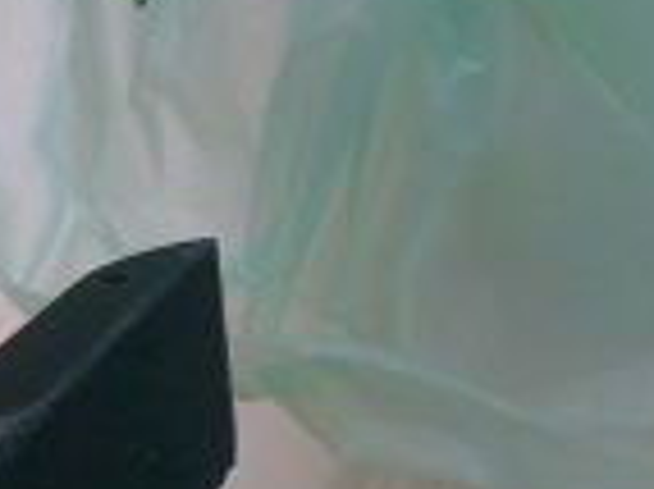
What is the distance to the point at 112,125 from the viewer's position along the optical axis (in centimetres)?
16.4

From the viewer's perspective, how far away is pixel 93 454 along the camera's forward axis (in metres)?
0.08

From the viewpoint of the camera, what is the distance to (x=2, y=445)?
0.230 ft

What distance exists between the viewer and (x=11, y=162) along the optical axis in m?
0.15

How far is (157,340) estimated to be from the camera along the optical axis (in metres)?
0.09
